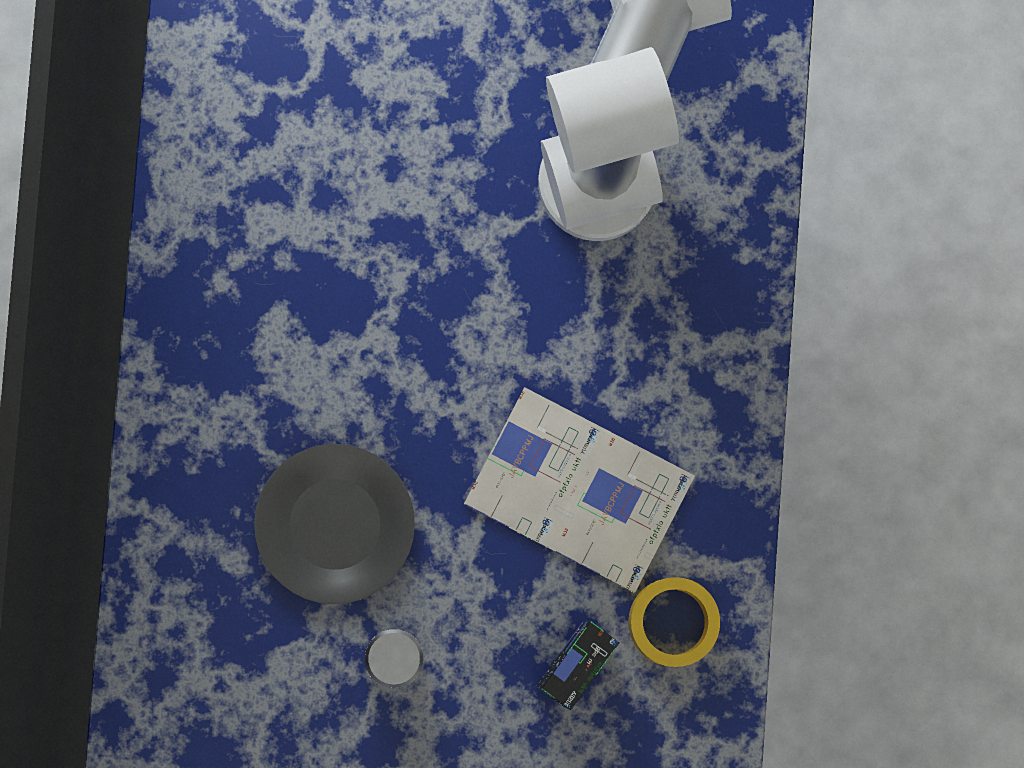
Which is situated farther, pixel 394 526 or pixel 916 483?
pixel 916 483

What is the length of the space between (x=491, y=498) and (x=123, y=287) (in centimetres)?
74.5

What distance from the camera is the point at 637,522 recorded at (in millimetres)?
3720

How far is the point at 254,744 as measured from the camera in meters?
3.697

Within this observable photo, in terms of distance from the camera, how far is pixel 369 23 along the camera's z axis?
376.7cm

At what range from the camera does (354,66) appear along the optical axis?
3.763m

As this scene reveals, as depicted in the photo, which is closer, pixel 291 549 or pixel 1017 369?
pixel 291 549

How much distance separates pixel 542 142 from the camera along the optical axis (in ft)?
11.973

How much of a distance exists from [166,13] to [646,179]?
2.012 feet

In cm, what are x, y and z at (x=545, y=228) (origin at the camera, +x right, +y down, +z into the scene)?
(4.0, -18.4, 375.4)

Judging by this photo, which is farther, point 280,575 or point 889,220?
point 889,220

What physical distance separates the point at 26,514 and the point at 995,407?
1570 millimetres

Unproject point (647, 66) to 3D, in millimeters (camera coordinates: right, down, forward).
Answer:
(142, -332, 3326)

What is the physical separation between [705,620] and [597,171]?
57.2cm

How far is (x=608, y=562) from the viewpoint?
12.190ft

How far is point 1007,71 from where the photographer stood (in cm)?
444.1

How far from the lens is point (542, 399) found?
3728 mm
